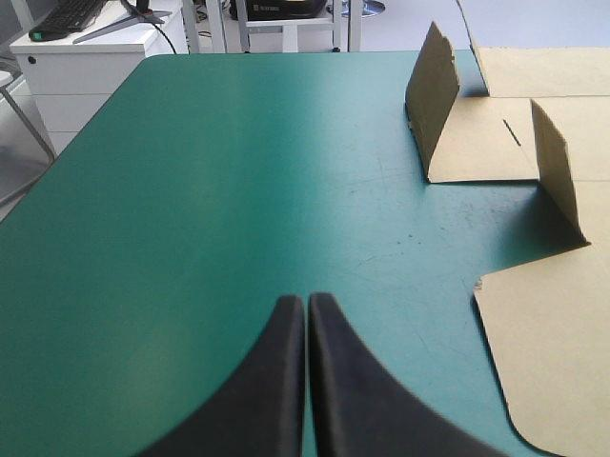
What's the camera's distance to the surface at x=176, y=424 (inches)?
around 10.8 in
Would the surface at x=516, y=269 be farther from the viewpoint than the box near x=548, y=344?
yes
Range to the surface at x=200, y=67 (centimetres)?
around 70.8 cm
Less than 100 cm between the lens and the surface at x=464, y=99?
yes
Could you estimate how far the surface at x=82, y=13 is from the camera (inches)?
around 58.9 in
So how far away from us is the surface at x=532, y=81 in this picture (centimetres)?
around 62.3 cm
